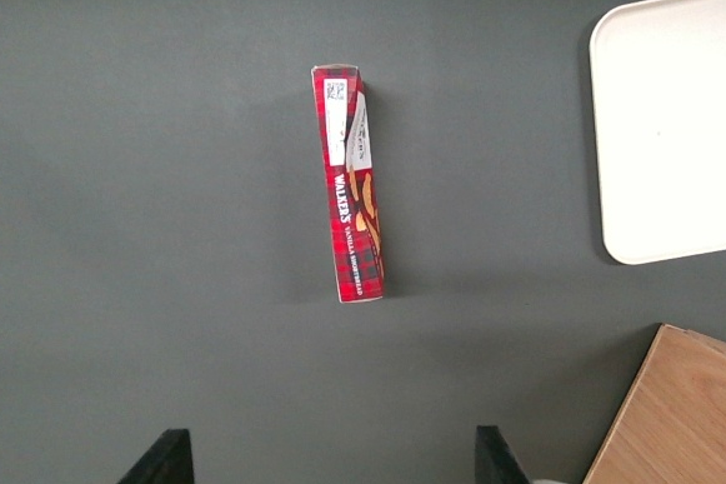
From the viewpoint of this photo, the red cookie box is 439 millimeters away.
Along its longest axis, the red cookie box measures 220 millimeters.
